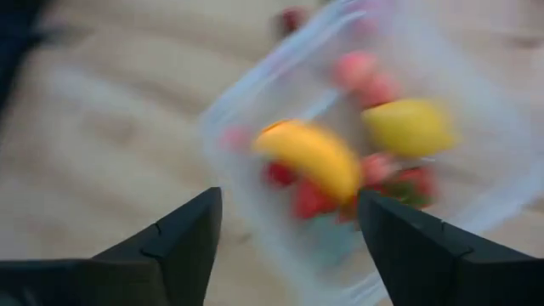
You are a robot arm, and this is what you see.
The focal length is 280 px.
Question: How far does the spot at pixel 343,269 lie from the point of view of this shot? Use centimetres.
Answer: 23.4 centimetres.

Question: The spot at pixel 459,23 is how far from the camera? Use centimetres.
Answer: 23.3 centimetres.

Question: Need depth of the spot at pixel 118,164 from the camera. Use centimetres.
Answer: 29.7 centimetres.

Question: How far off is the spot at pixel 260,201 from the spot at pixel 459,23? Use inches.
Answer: 9.1 inches.

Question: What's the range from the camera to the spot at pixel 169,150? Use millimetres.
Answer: 284 millimetres.

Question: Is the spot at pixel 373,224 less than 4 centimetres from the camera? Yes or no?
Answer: No.

